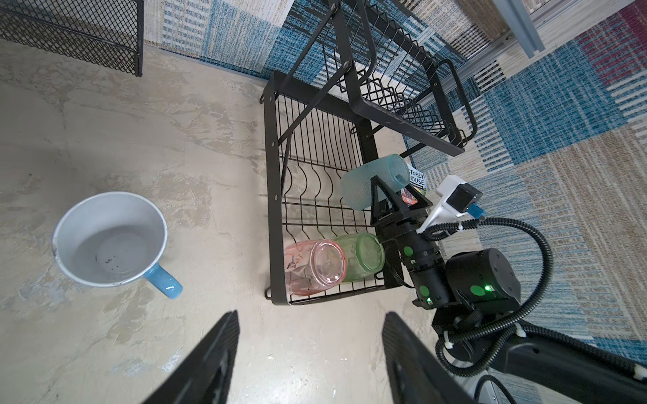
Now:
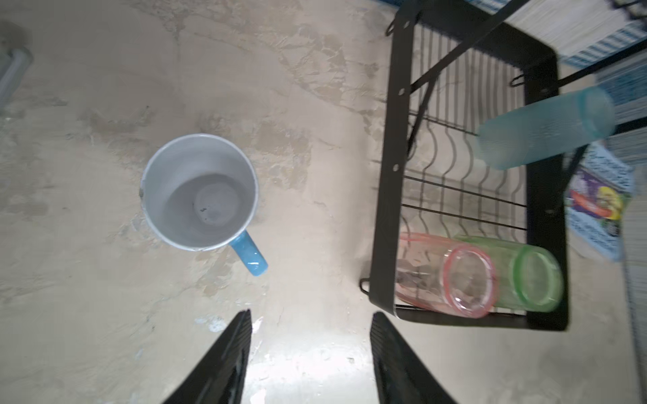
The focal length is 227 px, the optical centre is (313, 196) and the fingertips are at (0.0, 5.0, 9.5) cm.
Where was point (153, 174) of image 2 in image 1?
[62, 232]
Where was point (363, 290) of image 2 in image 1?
[267, 297]
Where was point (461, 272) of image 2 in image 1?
[323, 259]
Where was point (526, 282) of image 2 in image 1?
[364, 256]
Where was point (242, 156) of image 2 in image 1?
[149, 204]
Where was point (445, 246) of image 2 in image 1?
[312, 244]
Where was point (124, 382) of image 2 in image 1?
out of view
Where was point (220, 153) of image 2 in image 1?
[126, 206]
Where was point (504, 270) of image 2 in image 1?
[352, 252]
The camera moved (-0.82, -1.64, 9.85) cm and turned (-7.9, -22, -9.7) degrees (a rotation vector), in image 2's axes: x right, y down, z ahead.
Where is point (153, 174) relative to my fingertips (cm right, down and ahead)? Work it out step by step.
Same point in image 1: (62, 232)
Lens distortion: small
Without the rotation = (62, 232) rotated by (7.9, 22, 9.7) degrees = (203, 170)
Disparity in x = 203 − 153 = 50 px
Pixels from centre = 203 − 313 = -110 px
Depth = (focal length × move right − pixels from centre × move ahead) / disparity = (227 × (-0.82) − (-110) × 9.85) / 50 = (-186.14 − (-1083.5)) / 50 = 897.36 / 50 = 17.9 cm
Right of the camera = (x − centre x) × depth / focal length = (153 − 313) × 17.9 / 227 = -12.6 cm
Down from the camera = (y − centre y) × depth / focal length = (174 − 196) × 17.9 / 227 = -1.7 cm
From the fingertips = (right, down, depth) − fingertips = (-12.6, -1.7, 17.9) − (0.0, 5.0, 9.5) = (-12.6, -6.7, 8.4) cm
Between the fingers? no
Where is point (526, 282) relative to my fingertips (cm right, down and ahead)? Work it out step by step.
Same point in image 1: (364, 256)
Lens distortion: small
Without the rotation = (364, 256) rotated by (7.9, 22, 9.7) degrees = (455, 247)
Disparity in x = 455 − 526 = -71 px
Pixels from centre = 455 − 313 = 142 px
Depth = (focal length × move right − pixels from centre × move ahead) / disparity = (227 × (-0.82) − 142 × 9.85) / (-71) = (-186.14 − 1398.7) / (-71) = -1584.84 / (-71) = 22.3 cm
Right of the camera ≈ 21.2 cm
Down from the camera ≈ 8.0 cm
From the fingertips = (right, down, depth) − fingertips = (21.2, 8.0, 22.3) − (0.0, 5.0, 9.5) = (21.2, 3.0, 12.8) cm
Between the fingers? no
